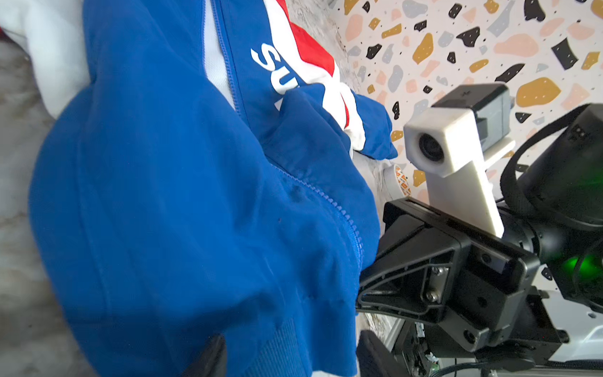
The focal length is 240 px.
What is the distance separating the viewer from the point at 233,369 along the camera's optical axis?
91mm

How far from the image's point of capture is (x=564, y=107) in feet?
1.748

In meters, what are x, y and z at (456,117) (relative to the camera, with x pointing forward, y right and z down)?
(0.133, 0.081, -0.034)

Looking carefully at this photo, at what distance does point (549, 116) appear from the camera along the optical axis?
0.544 metres

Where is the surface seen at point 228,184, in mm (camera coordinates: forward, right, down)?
(119, -37, -1)

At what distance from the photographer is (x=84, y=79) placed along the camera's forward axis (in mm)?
124

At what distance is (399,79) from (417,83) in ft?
0.154

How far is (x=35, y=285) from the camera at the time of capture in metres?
0.093

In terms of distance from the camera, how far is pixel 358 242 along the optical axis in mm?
145

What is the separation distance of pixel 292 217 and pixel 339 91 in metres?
0.281

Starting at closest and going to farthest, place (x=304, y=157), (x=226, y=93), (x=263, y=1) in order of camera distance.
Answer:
1. (x=304, y=157)
2. (x=226, y=93)
3. (x=263, y=1)

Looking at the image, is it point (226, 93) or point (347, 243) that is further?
point (226, 93)

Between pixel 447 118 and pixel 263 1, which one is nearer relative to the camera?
pixel 447 118

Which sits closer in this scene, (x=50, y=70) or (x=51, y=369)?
(x=51, y=369)

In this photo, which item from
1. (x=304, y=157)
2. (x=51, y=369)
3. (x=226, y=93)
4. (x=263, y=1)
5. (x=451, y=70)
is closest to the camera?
(x=51, y=369)

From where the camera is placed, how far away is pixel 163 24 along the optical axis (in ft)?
0.536

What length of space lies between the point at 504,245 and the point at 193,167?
0.590 ft

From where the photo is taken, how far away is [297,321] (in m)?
0.117

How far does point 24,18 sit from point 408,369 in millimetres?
433

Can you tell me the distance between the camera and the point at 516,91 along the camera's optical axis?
568 mm

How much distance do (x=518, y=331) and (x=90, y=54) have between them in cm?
44.0

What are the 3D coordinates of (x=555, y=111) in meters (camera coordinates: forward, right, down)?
(0.539, 0.527, -0.146)

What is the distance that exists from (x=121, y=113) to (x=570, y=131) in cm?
26.4
